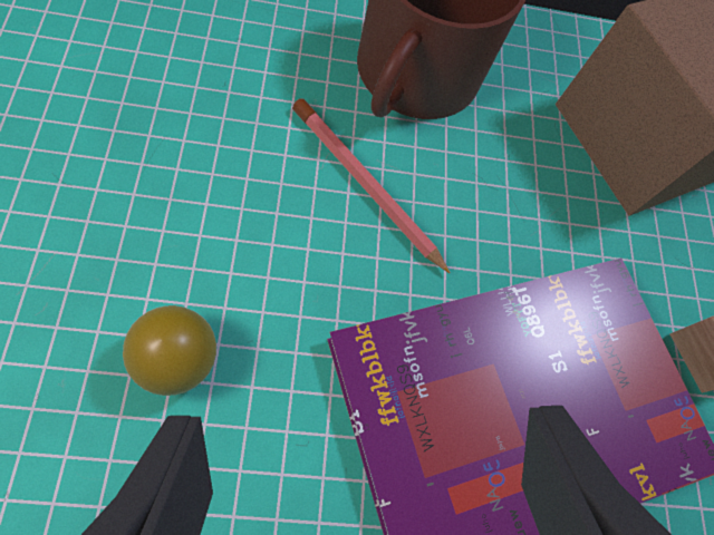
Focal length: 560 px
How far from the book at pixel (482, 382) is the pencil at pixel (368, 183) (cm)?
Around 13.3cm, point to point.

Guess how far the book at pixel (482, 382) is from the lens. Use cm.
The depth is 29.4cm.

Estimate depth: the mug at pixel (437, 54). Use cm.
Depth: 31.9cm.

